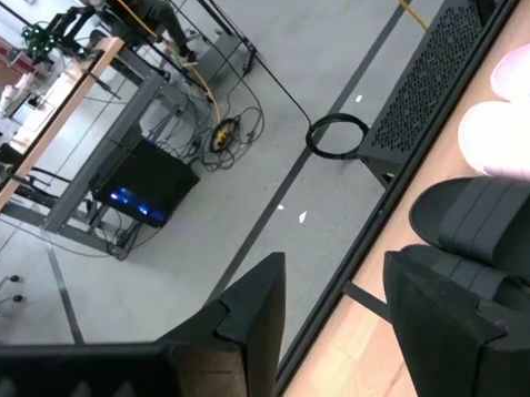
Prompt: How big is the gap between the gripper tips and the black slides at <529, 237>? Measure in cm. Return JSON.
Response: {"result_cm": 31.6}

